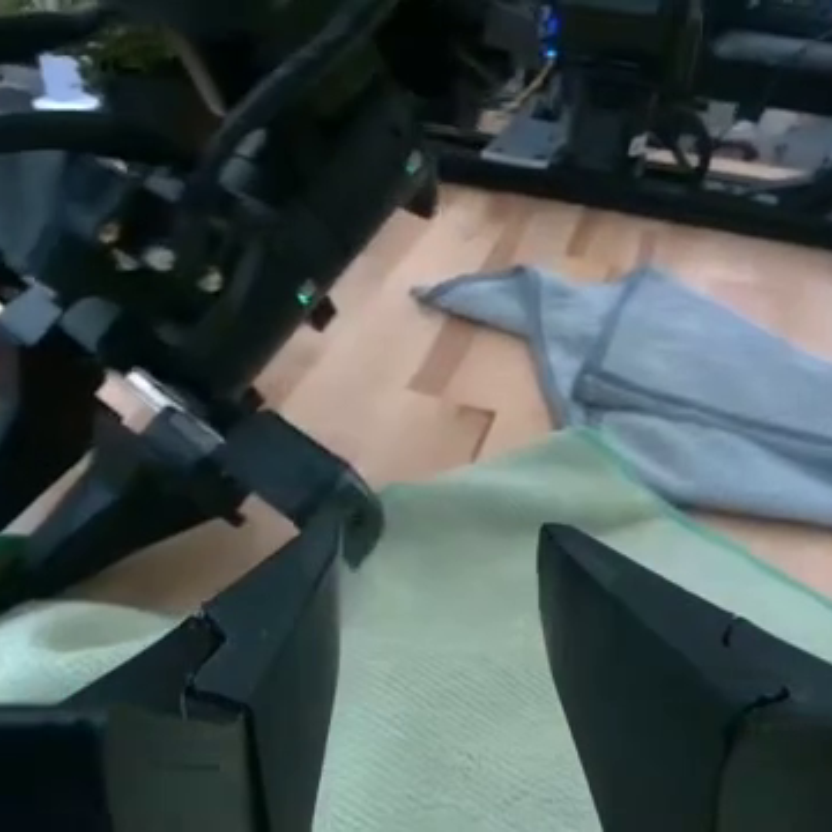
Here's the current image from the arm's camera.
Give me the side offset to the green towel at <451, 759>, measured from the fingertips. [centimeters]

It's 1.2 centimeters right.

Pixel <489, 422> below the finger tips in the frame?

No.

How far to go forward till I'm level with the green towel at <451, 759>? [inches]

2.8 inches more.

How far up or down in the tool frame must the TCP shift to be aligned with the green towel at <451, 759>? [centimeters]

You'd move 10.6 centimeters down.

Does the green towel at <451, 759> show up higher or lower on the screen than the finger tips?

In the picture, the green towel at <451, 759> appears lower than the finger tips.

